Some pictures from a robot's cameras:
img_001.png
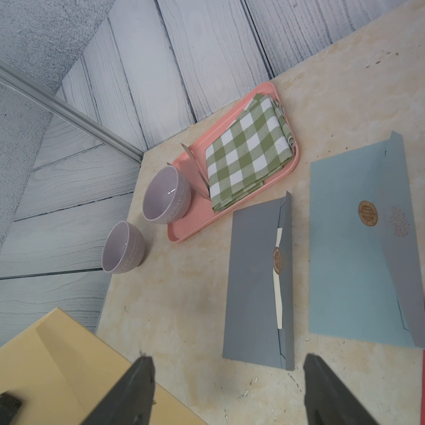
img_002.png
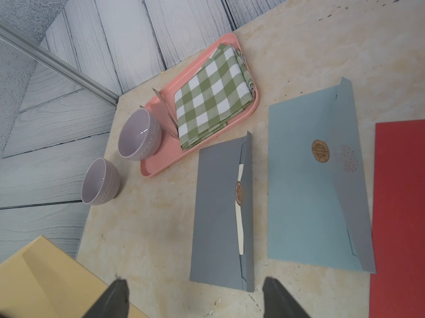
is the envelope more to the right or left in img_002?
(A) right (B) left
A
